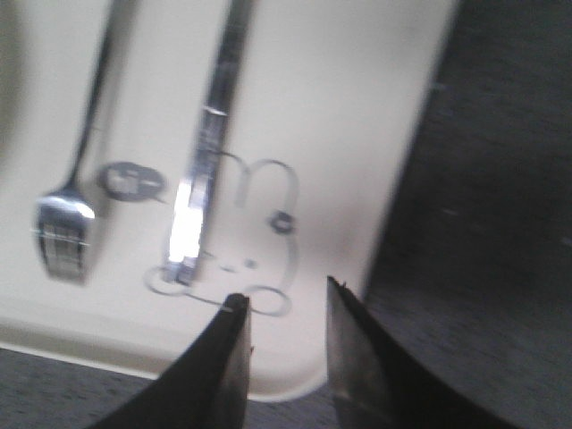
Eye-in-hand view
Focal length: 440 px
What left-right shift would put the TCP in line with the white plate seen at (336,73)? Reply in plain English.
Laterally, the white plate seen at (336,73) lies away from the gripper tips by 0.018 m to the right.
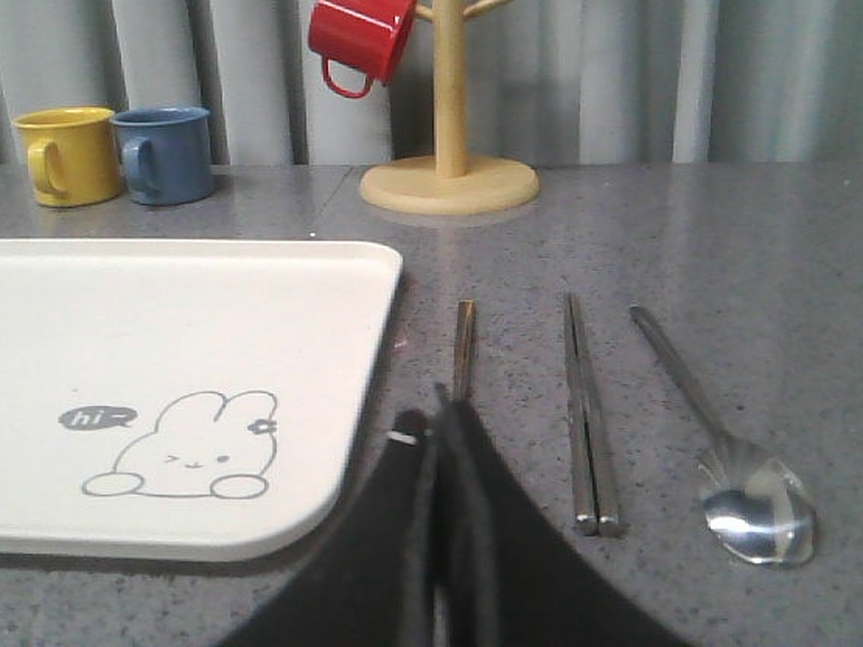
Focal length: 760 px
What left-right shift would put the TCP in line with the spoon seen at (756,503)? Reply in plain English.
Laterally, the spoon seen at (756,503) lies away from the gripper tips by 0.109 m to the right.
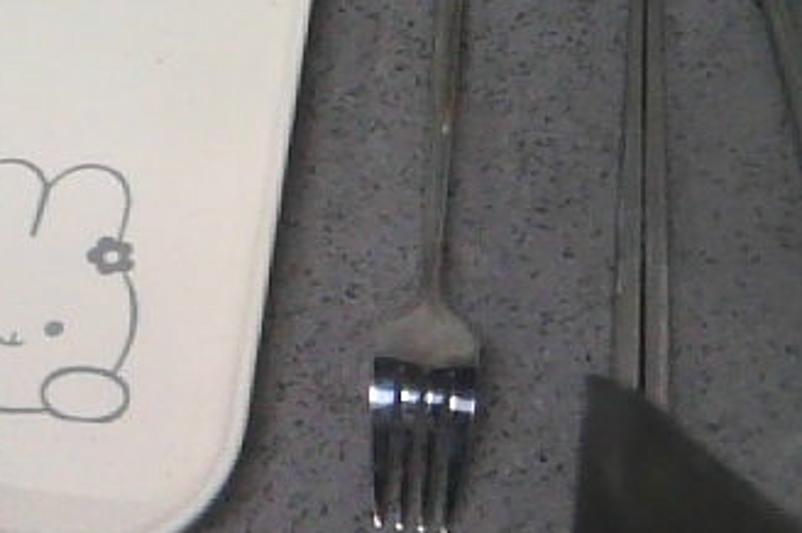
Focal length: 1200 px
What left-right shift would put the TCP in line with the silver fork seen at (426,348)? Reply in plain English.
Laterally, the silver fork seen at (426,348) lies away from the gripper tips by 0.033 m to the right.
